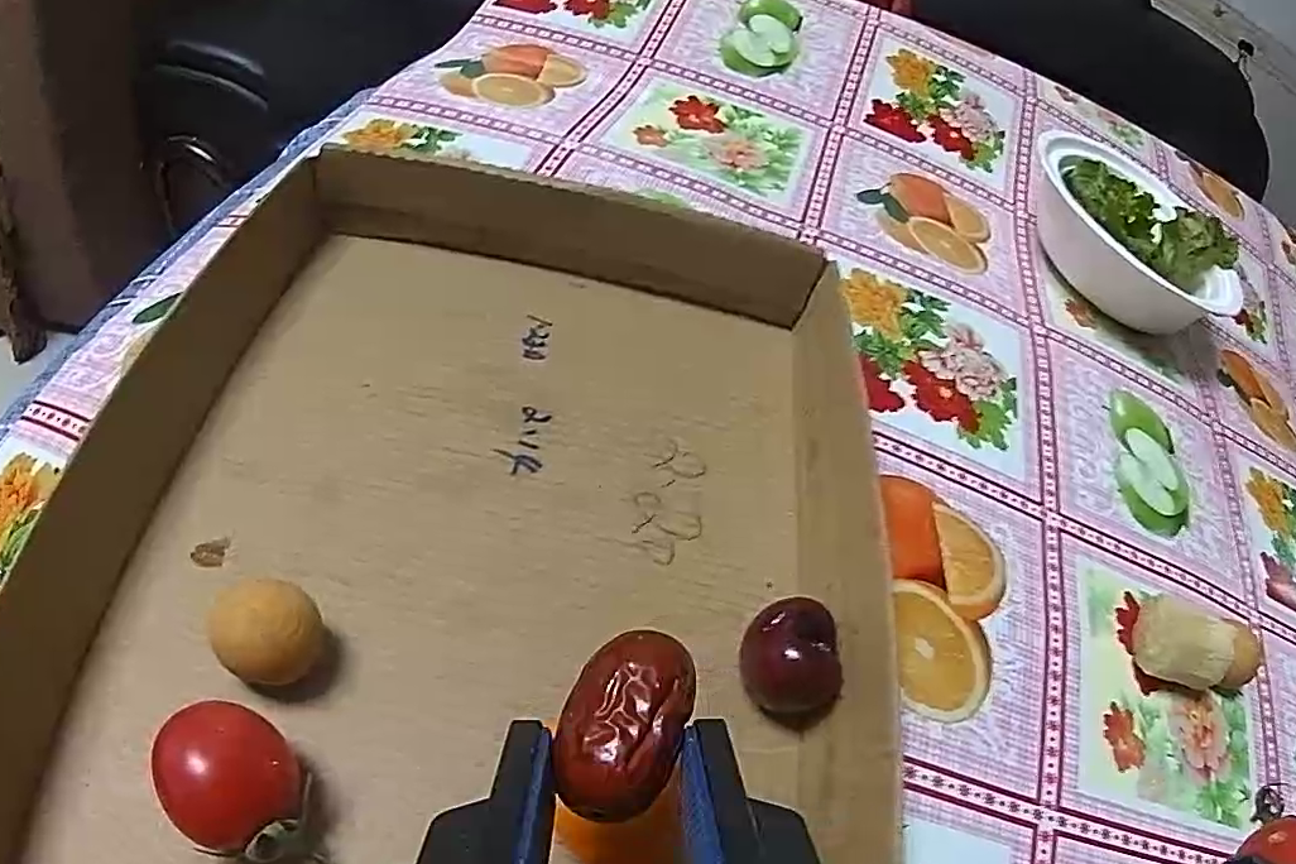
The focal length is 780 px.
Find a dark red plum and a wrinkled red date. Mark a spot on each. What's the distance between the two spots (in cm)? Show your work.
Dark red plum: at (790, 657), depth ≈ 18.5 cm
Wrinkled red date: at (622, 742), depth ≈ 11.2 cm
Gap across the image ≈ 4.2 cm
Depth gap = 18.5 - 11.2 = 7.3 cm
Total distance = √(gap across the image² + depth gap²) = √(4.2² + 7.3²) = 8.4 cm
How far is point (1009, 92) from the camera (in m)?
0.421
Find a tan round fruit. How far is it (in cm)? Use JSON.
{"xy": [267, 633], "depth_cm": 16.5}
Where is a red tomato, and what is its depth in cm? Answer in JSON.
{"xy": [225, 773], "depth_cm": 13.8}
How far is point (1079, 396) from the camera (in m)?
0.310
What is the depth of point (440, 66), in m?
0.377
